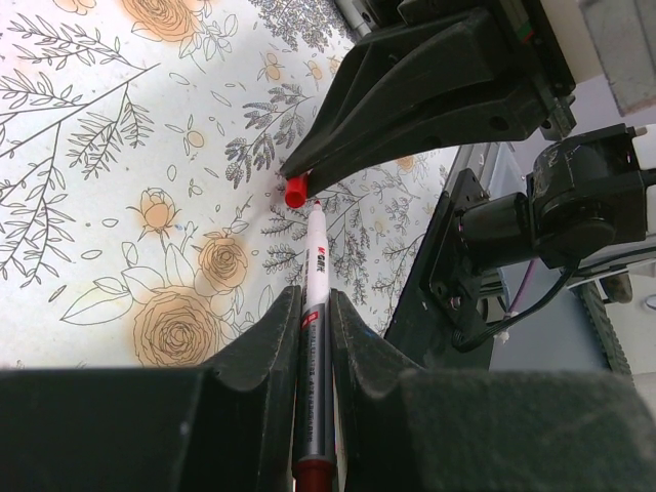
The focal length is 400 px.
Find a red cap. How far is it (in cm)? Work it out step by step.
Pixel: (297, 185)
Endpoints: (296, 177), (296, 207)
Apparent size = 207 - 177 = 30 px
True size ≈ 1.6 cm
Distance from the camera = focal length · true size / apparent size = 400 · 1.6 / 30 = 21.3 cm
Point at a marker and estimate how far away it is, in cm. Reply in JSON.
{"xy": [313, 453], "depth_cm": 8.7}
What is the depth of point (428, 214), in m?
0.361
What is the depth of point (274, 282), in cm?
21.5
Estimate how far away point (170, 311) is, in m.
0.170
